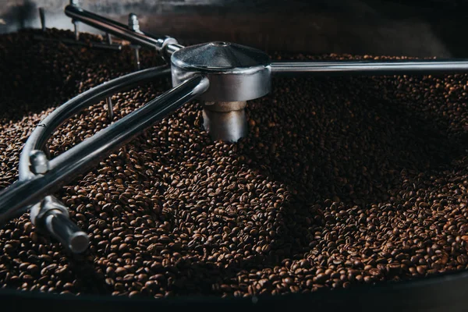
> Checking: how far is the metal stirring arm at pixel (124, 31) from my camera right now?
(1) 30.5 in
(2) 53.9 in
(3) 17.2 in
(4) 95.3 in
2
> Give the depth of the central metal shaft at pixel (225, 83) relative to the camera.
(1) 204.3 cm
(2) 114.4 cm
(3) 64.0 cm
2
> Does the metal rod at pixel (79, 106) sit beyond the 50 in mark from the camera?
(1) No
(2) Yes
1
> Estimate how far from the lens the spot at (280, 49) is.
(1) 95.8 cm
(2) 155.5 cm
2
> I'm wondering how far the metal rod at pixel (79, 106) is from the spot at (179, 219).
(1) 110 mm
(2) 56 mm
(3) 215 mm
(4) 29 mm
3
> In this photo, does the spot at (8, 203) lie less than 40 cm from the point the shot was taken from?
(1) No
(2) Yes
1
